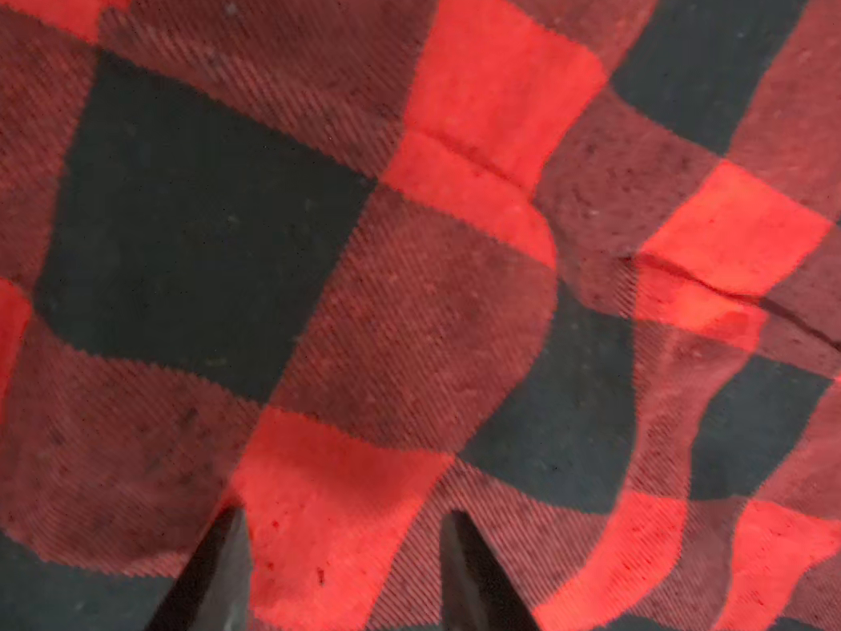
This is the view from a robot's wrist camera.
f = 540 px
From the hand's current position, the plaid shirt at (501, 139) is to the right.
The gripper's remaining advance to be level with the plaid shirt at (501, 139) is 0.032 metres.
